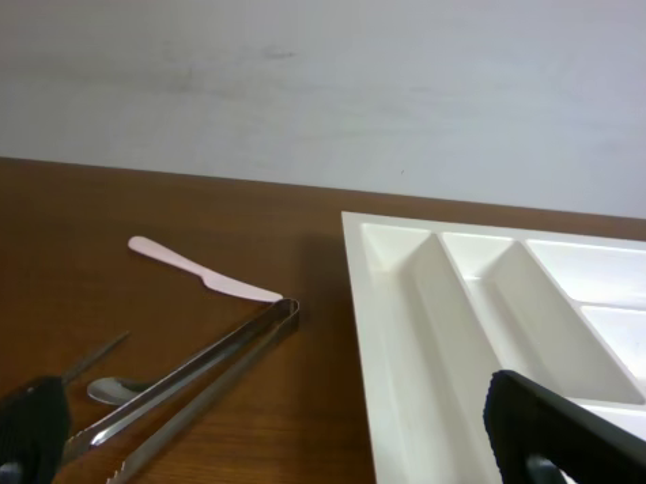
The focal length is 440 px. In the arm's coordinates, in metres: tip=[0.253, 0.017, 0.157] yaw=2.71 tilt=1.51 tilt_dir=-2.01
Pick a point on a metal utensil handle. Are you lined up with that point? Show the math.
Metal utensil handle: pixel (147, 450)
Where the gripper would land if lowered straight down: below the picture
Gap right in the picture ≈ -0.062 m
Gap up in the picture ≈ 0.095 m
Picture right, in the arm's axes = (cos(yaw), sin(yaw)) = (cos(2.71), sin(2.71)) = (-0.908, 0.418)
Picture up, in the arm's axes = (-sin(yaw), cos(yaw)) = (-0.418, -0.908)
Move = gap right · picture right + gap up · picture up = -0.062 · (-0.908, 0.418) + 0.095 · (-0.418, -0.908) = (0.017, -0.112) m
Target = tip + move = (0.253, 0.017) + (0.017, -0.112) = (0.270, -0.095) m
Length of the move = √(0.017² + (-0.112)²) = 0.113 m
Lined up (within 0.02 m)? 0.113 ≥ 0.02, so no
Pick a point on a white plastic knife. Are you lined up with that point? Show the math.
White plastic knife: pixel (222, 284)
Where the gripper would land if lowered straight down: below the picture
Gap right in the picture ≈ -0.038 m
Gap up in the picture ≈ 0.267 m
Picture right, in the arm's axes = (cos(yaw), sin(yaw)) = (cos(2.71), sin(2.71)) = (-0.908, 0.418)
Picture up, in the arm's axes = (-sin(yaw), cos(yaw)) = (-0.418, -0.908)
Move = gap right · picture right + gap up · picture up = -0.038 · (-0.908, 0.418) + 0.267 · (-0.418, -0.908) = (-0.077, -0.258) m
Target = tip + move = (0.253, 0.017) + (-0.077, -0.258) = (0.176, -0.241) m
Length of the move = √((-0.077)² + (-0.258)²) = 0.269 m
Lined up (within 0.02 m)? 0.269 ≥ 0.02, so no
